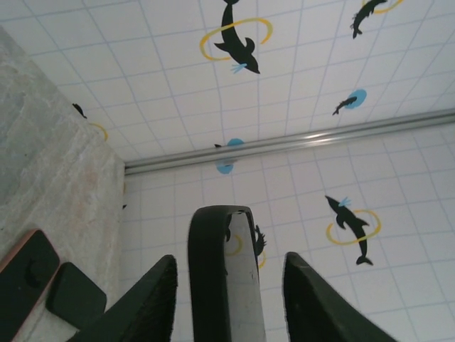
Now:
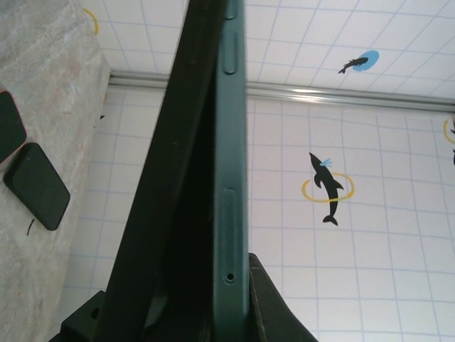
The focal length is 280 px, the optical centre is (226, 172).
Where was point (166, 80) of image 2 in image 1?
[174, 159]
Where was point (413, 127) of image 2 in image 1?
[424, 144]
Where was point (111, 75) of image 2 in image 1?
[125, 167]
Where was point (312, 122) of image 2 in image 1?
[320, 165]
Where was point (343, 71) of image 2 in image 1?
[337, 112]
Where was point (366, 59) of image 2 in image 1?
[355, 98]
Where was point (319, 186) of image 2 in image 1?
[343, 227]
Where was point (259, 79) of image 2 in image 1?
[259, 137]
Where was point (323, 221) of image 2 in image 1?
[357, 263]
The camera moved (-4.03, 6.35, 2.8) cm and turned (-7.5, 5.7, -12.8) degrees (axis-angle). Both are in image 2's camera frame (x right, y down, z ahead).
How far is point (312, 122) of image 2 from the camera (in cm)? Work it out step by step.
In image 1: (320, 165)
Lens distortion: small
Corrected for the turn = (320, 165) rotated by (7.5, -5.7, 12.8) degrees = (294, 147)
Disparity in y = 147 - 122 = 25 px
Pixels from centre = 147 - 172 = -25 px
Depth = (focal length · move down - pixels from centre · move ahead) / disparity = (280 · 6.35 - (-25) · 2.8) / 25 = (1778 - (-70)) / 25 = 1848 / 25 = 73.9 cm
